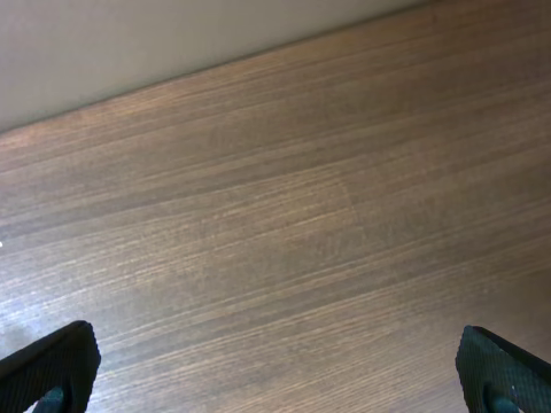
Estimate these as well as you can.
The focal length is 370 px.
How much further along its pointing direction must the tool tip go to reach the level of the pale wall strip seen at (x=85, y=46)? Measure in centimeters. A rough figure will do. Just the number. 26
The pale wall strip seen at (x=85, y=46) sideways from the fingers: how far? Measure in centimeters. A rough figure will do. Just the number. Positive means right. -16
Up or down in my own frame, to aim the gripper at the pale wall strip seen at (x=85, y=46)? up
